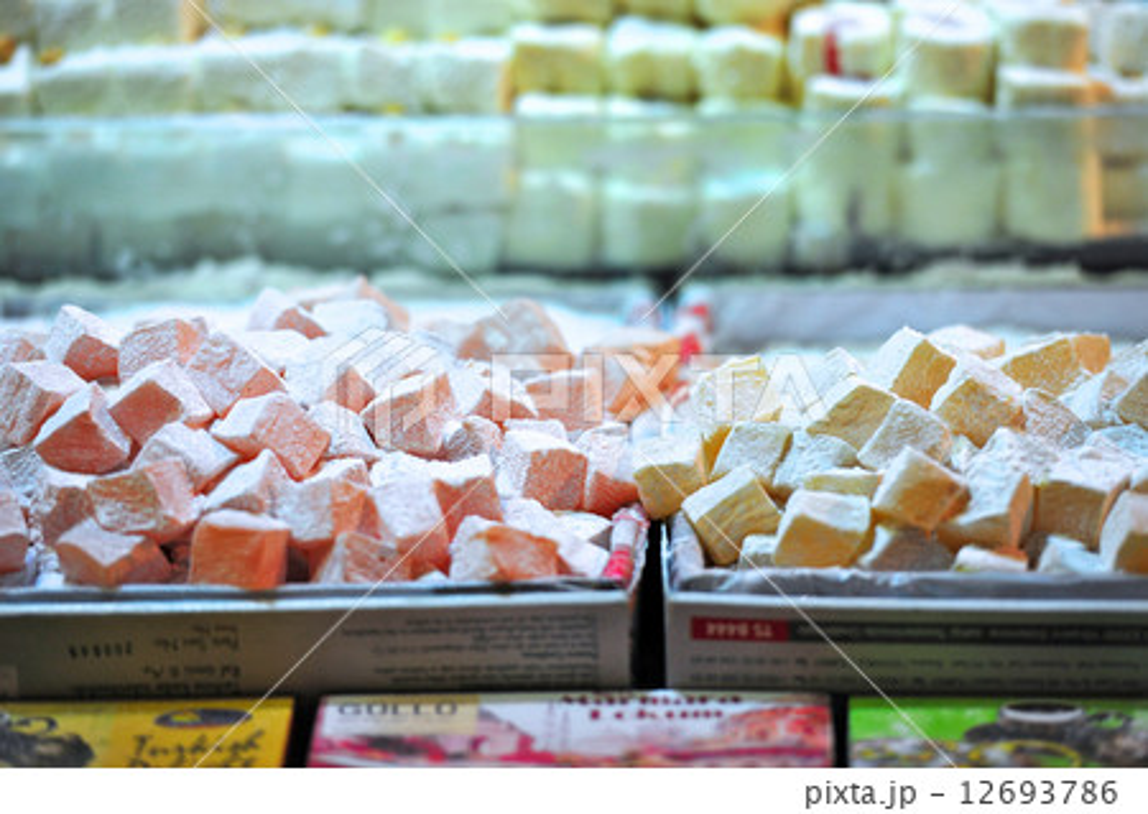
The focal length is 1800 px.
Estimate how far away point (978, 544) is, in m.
0.609
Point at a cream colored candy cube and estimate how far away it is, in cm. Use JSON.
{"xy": [1080, 493], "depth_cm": 60.6}
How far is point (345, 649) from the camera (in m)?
0.596
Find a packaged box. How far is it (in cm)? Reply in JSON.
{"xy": [575, 728], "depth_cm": 58.1}
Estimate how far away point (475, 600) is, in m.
0.593
